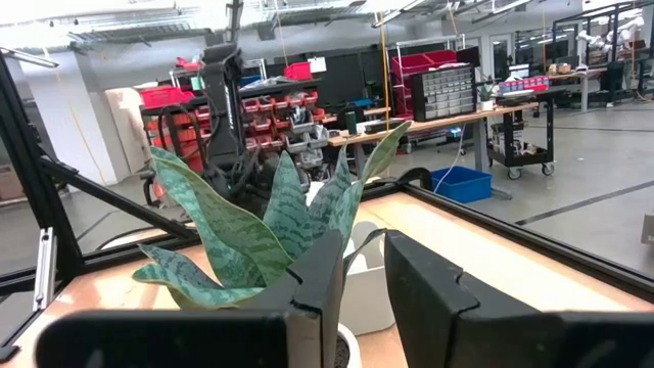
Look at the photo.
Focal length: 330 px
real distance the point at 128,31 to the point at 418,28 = 421.5 centimeters
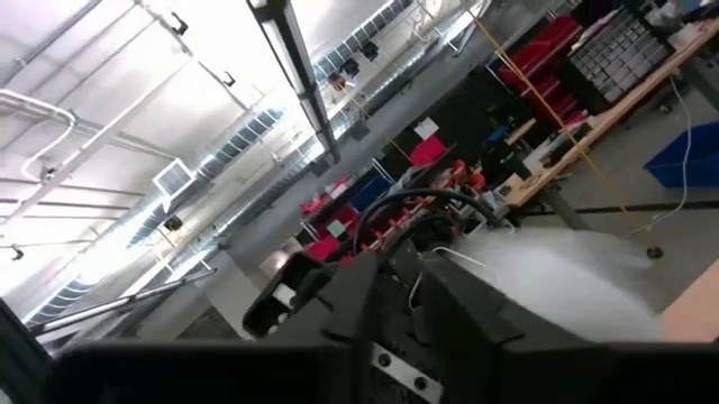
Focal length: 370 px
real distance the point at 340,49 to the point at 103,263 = 341.3 centimeters
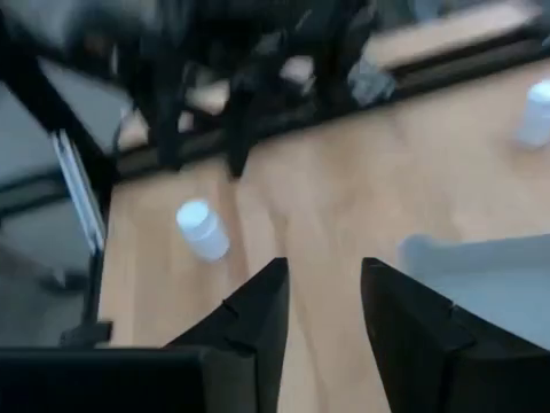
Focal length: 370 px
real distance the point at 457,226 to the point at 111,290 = 40.5 centimeters
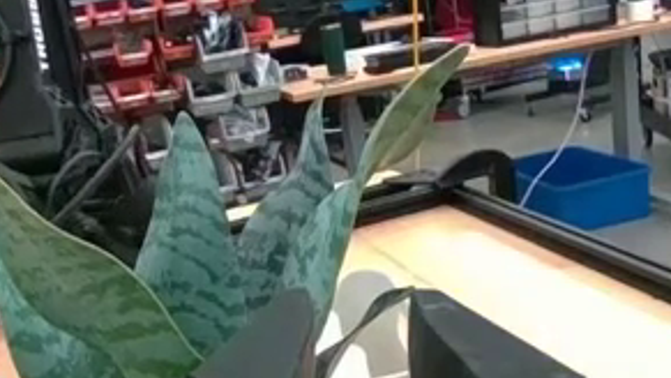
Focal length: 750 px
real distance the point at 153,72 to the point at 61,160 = 182.9 centimeters
